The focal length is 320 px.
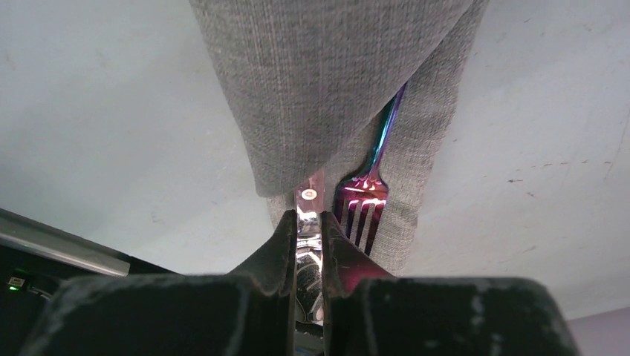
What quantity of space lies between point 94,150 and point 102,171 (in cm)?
1.5

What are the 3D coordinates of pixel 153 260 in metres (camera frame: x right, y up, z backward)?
(-0.116, -0.058, -0.225)

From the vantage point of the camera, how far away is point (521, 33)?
0.123m

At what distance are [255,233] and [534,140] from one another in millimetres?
178

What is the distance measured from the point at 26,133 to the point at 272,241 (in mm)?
112

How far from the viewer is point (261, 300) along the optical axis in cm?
3.6

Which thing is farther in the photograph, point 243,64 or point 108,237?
point 108,237

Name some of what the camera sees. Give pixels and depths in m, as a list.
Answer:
- thin metal spoon [306, 196]: 0.131 m
- small grey-beige cloth case [328, 89]: 0.093 m
- thin metal fork [364, 211]: 0.169 m

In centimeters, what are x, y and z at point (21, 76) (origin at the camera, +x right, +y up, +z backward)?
(-10.1, 3.5, -10.8)

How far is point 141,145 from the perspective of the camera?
5.53 inches

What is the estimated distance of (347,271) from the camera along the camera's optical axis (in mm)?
78

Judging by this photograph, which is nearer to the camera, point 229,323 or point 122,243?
point 229,323

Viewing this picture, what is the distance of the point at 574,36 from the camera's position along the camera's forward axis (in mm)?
128

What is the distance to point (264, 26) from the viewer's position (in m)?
0.079

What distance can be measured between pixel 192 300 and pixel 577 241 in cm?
40.3

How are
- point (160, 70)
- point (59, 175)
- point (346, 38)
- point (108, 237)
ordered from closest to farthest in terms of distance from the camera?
1. point (346, 38)
2. point (160, 70)
3. point (59, 175)
4. point (108, 237)

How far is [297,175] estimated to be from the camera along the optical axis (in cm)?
12.2

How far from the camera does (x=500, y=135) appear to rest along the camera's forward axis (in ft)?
0.559
